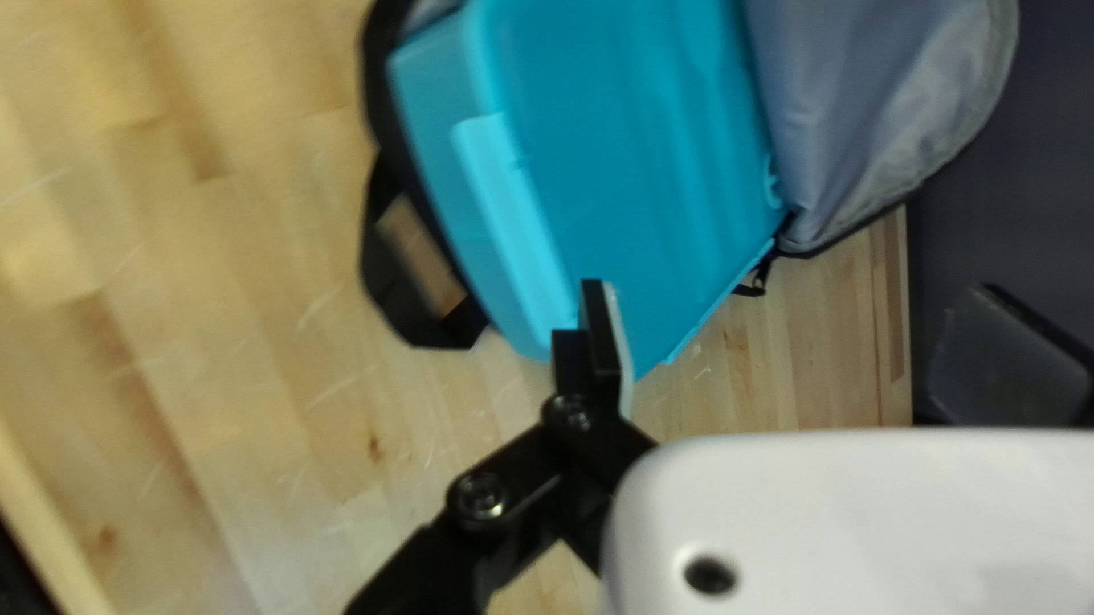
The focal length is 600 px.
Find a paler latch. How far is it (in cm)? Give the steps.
Position in the image: (502, 193)
Edges: (491, 239), (544, 218)
Span in the image = √((544 - 491)² + (239 - 218)²) = 57 px
Real span ≈ 2.4 cm
Depth = focal length · real span / span in the image = 600 · 2.4 / 57 = 25.3 cm
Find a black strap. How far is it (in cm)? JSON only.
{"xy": [416, 326], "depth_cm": 35.0}
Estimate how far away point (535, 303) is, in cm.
25.7
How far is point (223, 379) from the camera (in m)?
0.312
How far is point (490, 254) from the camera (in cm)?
25.7
